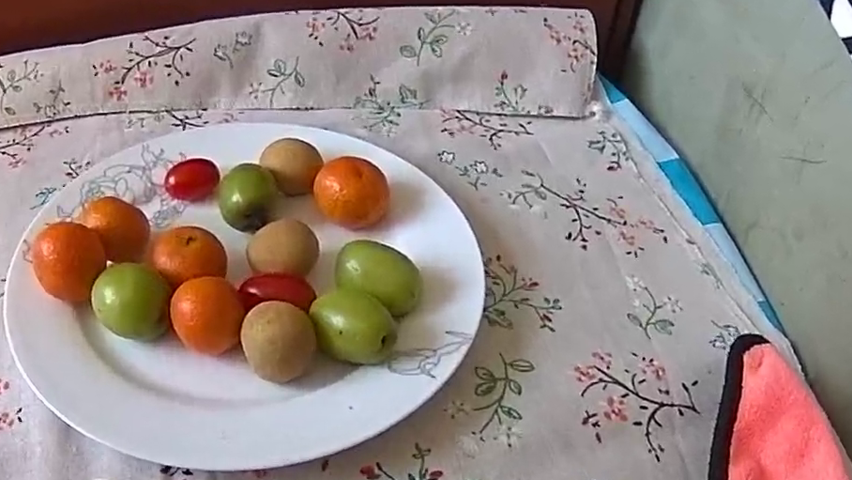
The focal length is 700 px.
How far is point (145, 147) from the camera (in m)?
0.339
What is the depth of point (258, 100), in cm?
39.3
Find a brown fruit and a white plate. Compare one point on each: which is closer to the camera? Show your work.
Brown fruit: pixel (294, 162), depth ≈ 31.7 cm
White plate: pixel (163, 404), depth ≈ 24.7 cm
Compare the depths: 24.7 < 31.7
Closer to the camera: white plate
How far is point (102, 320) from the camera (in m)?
0.256
